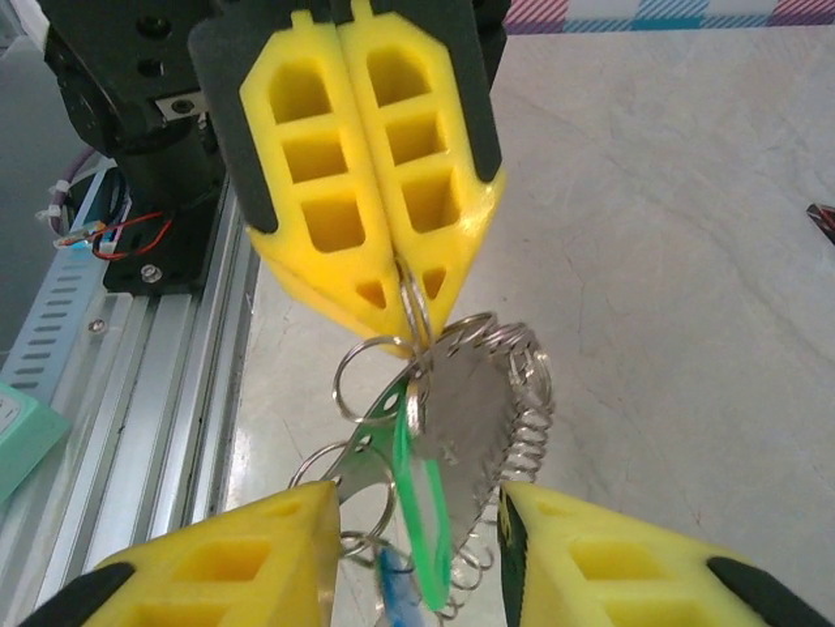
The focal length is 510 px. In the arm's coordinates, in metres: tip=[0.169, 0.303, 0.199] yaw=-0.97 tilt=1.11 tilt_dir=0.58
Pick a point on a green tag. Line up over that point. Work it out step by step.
Green tag: pixel (420, 503)
Where the gripper would land: (419, 508)
Error right in the image ≈ 0.001 m
Error up in the image ≈ 0.001 m
Image right, in the arm's axes = (cos(yaw), sin(yaw)) = (cos(-0.97), sin(-0.97)) = (0.565, -0.825)
Image up, in the arm's axes = (-sin(yaw), cos(yaw)) = (0.825, 0.565)
Move = error right × image right + error up × image up = 0.001 × (0.565, -0.825) + 0.001 × (0.825, 0.565) = (0.001, 0.000) m
New position = tip + move = (0.169, 0.303) + (0.001, 0.000) = (0.170, 0.303) m
Length of the move = √(0.001² + 0.000²) = 0.001 m
Lined up before the move (within 0.02 m)? 0.001 < 0.02, so yes
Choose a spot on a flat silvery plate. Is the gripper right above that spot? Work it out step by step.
Flat silvery plate: pixel (459, 399)
Where the gripper would land: (419, 508)
Error right in the image ≈ 0.009 m
Error up in the image ≈ 0.022 m
Image right, in the arm's axes = (cos(yaw), sin(yaw)) = (cos(-0.97), sin(-0.97)) = (0.565, -0.825)
Image up, in the arm's axes = (-sin(yaw), cos(yaw)) = (0.825, 0.565)
Move = error right × image right + error up × image up = 0.009 × (0.565, -0.825) + 0.022 × (0.825, 0.565) = (0.023, 0.005) m
New position = tip + move = (0.169, 0.303) + (0.023, 0.005) = (0.192, 0.308) m
Length of the move = √(0.023² + 0.005²) = 0.024 m
Lined up (within 0.02 m)? 0.024 ≥ 0.02, so no
